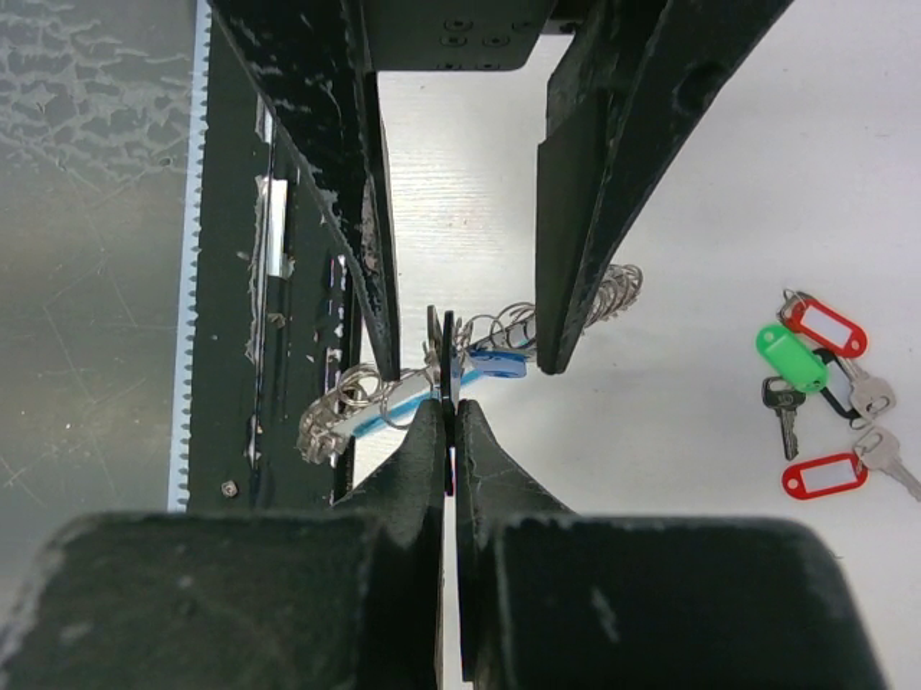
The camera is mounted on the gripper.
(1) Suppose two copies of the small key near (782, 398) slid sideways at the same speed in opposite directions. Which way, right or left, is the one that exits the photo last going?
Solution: Left
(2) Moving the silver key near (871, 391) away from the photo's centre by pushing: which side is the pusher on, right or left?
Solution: Left
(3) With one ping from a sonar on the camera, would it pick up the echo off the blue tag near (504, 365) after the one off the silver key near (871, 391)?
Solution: No
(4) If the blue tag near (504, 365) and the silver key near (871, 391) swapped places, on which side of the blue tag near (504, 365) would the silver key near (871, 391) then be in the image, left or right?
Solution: Left
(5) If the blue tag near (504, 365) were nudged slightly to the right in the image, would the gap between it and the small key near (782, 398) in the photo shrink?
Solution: Yes
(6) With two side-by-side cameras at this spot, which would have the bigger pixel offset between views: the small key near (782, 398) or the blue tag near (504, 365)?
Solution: The blue tag
